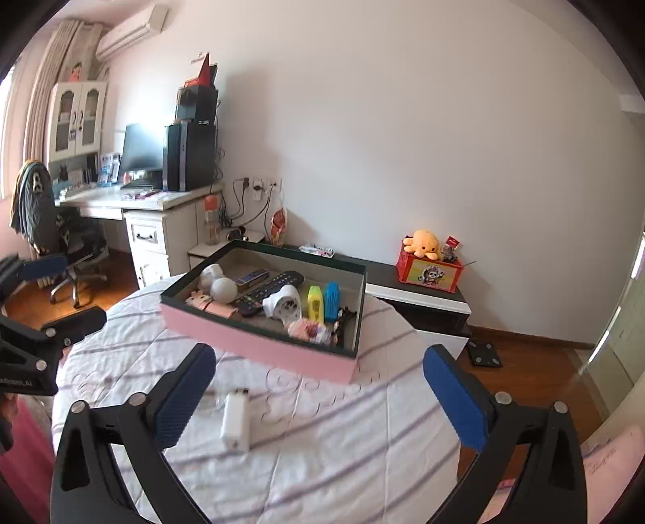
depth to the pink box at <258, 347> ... 293 millimeters
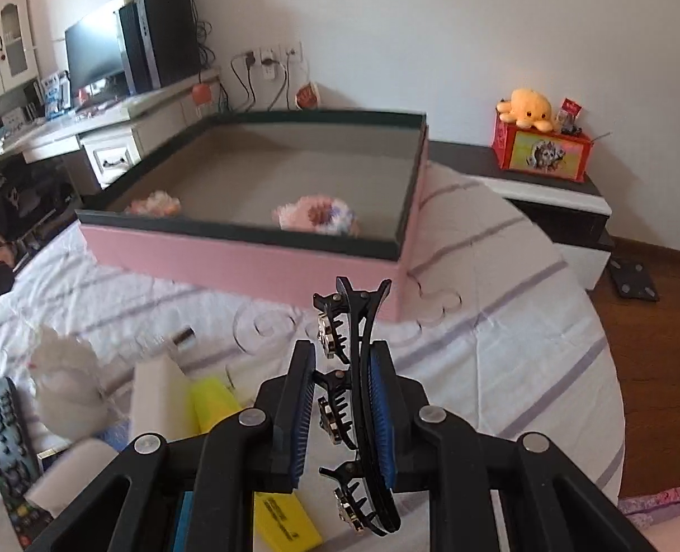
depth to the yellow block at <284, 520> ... 116 millimeters
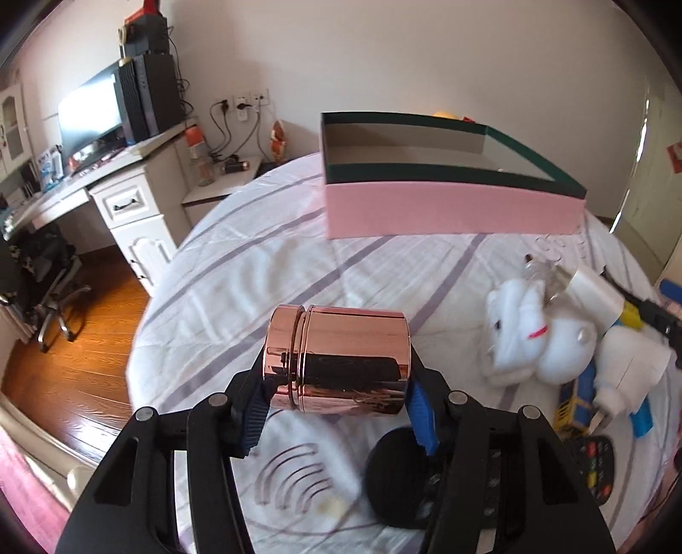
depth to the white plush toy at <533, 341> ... 88 millimeters
